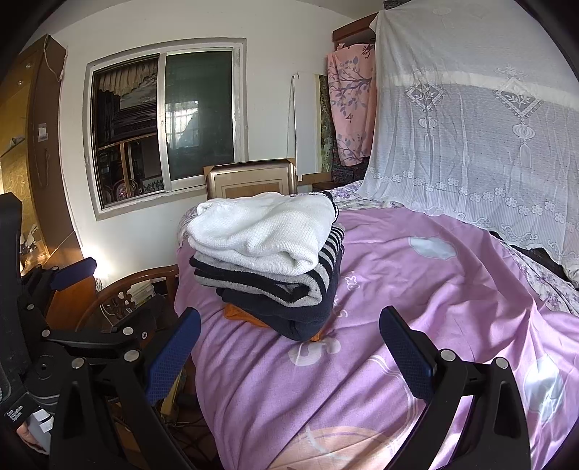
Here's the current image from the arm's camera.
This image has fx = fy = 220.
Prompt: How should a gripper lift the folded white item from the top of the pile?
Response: Grip its folded layers gently and lift straight up slowly so the pile beneath stays in place.

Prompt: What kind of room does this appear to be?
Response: It looks like a bedroom in a home.

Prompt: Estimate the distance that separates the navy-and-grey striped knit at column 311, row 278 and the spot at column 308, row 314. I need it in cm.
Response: 5.4

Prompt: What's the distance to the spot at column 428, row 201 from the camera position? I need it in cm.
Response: 80.4

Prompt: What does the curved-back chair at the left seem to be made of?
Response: Brown wood

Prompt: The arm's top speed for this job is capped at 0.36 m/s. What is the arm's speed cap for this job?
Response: 0.36 m/s

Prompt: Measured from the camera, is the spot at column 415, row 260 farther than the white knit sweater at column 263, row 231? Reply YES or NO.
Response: YES.

